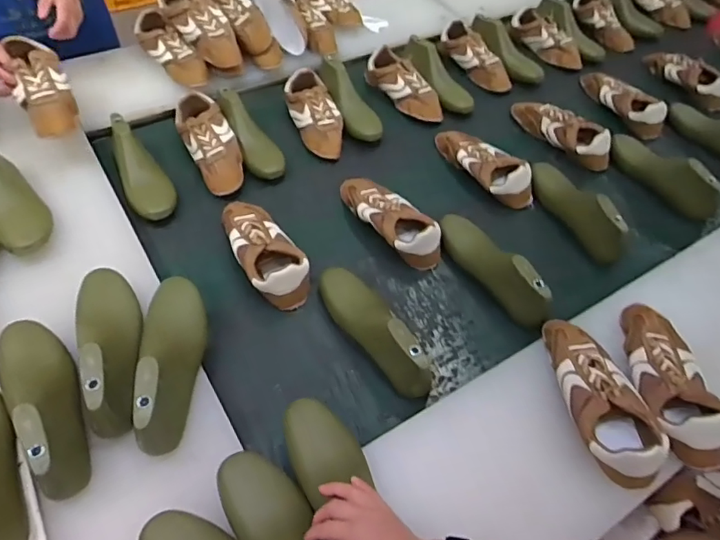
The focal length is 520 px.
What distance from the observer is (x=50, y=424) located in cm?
61.5

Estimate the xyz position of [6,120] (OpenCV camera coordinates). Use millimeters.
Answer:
(-693, -293, 1013)

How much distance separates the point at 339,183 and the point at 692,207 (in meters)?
0.74

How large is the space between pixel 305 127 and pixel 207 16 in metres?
0.32

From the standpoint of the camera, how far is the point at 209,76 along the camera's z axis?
1.14 m

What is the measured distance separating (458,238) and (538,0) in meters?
0.98

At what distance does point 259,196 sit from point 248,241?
0.554 feet

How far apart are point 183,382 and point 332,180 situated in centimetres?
53.0

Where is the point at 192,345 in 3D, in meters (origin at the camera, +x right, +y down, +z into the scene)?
(-0.234, 0.105, 0.724)

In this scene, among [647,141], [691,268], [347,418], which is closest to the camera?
[347,418]

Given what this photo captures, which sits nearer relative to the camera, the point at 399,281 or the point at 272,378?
the point at 272,378

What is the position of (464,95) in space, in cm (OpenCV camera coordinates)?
(24.9, -41.6, 123.5)

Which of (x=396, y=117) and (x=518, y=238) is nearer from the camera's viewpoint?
(x=518, y=238)

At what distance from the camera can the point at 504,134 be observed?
121.8 centimetres

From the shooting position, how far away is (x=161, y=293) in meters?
0.72

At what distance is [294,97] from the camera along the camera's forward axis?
112.5 centimetres

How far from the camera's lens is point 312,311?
33.96 inches

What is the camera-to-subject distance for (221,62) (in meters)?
1.13

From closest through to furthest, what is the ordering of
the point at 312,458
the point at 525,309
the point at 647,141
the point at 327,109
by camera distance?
the point at 312,458 < the point at 525,309 < the point at 327,109 < the point at 647,141

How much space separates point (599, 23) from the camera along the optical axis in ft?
4.91

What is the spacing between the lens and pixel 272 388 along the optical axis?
759mm

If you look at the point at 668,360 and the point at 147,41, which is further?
the point at 147,41

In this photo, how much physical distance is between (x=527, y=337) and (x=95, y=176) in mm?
826
